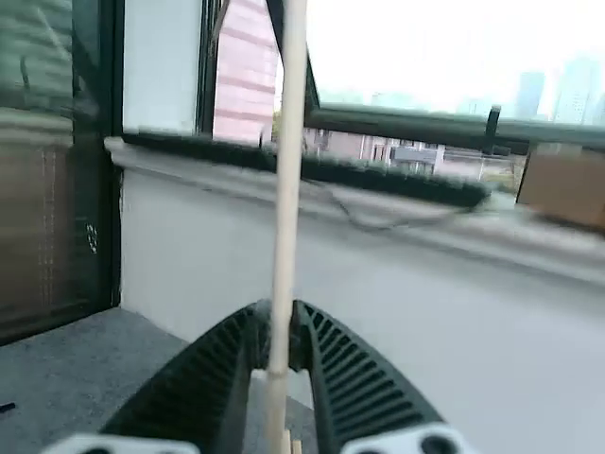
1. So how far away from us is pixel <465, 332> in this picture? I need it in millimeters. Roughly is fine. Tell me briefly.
Estimated at 396 mm.
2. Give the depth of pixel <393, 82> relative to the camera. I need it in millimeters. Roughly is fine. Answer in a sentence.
The camera is 733 mm from pixel <393, 82>.
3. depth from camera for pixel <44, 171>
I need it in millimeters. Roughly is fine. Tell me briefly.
582 mm.
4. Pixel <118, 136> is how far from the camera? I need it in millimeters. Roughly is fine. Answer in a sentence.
It's 631 mm away.
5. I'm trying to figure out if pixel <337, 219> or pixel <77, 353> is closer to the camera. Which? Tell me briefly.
Closer: pixel <337, 219>
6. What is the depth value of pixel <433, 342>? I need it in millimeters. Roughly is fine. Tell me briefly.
Close to 415 mm.
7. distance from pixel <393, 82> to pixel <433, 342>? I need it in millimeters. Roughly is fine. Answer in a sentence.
My estimate is 481 mm.
